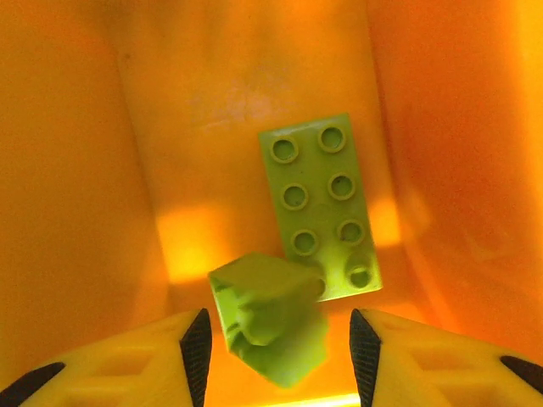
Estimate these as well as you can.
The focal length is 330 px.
> Moving the orange-yellow bin @ (77, 169) away from the photo's centre by pushing: which side is the pusher on, right or left?
A) right B) left
A) right
> If the camera were level and pointing due north, would the orange-yellow bin @ (77, 169) be toward the east or west?
A) west B) east
A) west
